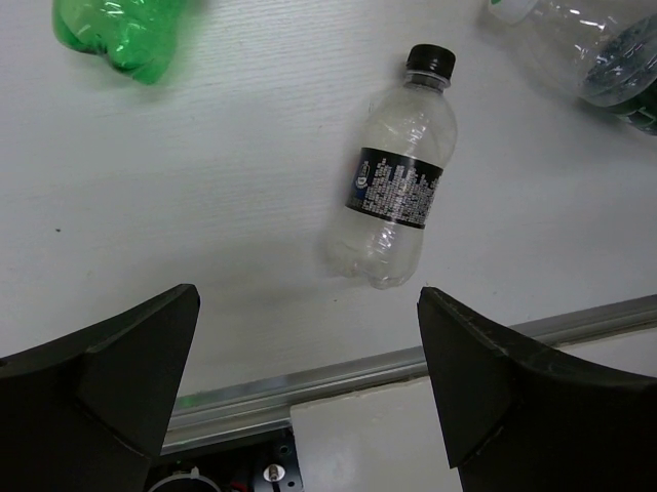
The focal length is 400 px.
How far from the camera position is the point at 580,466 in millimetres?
60

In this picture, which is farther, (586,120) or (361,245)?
(586,120)

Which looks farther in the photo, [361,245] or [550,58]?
[550,58]

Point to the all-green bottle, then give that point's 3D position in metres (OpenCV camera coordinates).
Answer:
[128, 31], at (-0.100, -0.114, 0.207)

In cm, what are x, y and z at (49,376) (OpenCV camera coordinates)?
(-4.8, 2.3, 7.1)

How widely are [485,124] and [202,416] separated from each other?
1.076ft

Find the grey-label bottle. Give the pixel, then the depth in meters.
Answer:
[395,200], 0.248 meters

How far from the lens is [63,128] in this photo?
0.26 metres

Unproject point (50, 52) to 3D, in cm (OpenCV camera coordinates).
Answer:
(-16.4, -12.0, 24.2)

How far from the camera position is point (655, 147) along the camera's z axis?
33.4cm

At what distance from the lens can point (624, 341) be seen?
383 mm

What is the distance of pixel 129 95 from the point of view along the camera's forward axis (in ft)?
0.84

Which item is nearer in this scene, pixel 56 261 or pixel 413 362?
pixel 56 261

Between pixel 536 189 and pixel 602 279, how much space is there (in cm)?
11.9

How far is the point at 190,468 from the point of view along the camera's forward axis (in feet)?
1.09

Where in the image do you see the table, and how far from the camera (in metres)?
[205,185], 0.281 metres

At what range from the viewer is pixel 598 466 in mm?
57

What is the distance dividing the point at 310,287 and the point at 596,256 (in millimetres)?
259

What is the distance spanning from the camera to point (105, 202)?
0.895 ft
